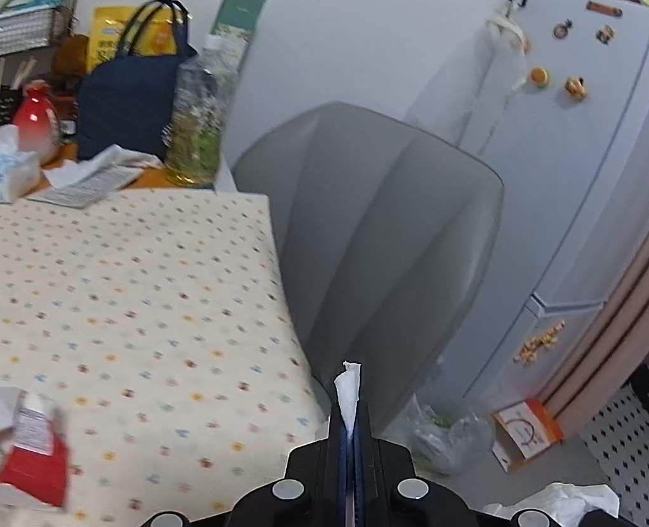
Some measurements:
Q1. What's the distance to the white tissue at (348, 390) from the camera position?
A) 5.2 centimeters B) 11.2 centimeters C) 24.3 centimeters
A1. B

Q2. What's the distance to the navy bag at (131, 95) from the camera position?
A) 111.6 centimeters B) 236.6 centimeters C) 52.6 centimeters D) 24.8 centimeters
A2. C

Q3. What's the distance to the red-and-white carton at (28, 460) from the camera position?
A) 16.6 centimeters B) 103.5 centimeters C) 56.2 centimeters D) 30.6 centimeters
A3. A

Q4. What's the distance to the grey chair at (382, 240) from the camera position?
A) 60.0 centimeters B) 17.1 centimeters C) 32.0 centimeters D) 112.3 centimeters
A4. A

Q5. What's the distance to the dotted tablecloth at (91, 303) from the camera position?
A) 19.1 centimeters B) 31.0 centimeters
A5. B

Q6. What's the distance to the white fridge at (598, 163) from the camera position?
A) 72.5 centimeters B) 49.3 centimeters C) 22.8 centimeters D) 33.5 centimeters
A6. A

